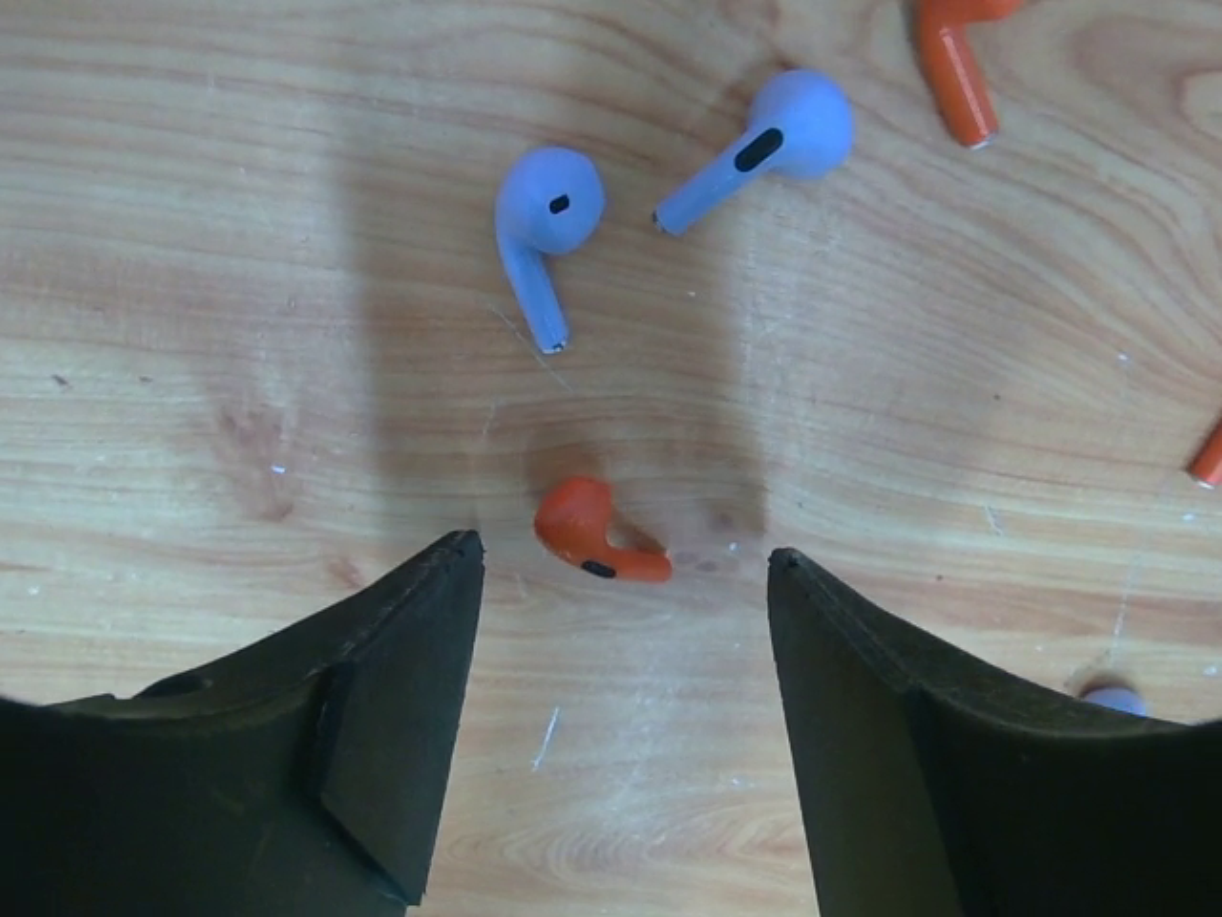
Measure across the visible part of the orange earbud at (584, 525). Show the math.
True size ≈ 2.4 cm
Endpoints: (555, 490), (629, 580)
Size in the image = sqrt((629 - 555)^2 + (580 - 490)^2) = 117 px
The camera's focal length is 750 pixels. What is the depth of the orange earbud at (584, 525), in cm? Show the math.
Depth = focal length * true size / size in the image = 750 * 2.4 / 117 = 15.4 cm
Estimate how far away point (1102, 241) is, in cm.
13.4
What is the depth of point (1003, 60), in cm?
11.7
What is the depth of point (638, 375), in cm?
13.9
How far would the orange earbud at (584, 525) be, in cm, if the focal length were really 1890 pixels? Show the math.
Depth = focal length * true size / size in the image = 1890 * 2.4 / 117 = 38.8 cm
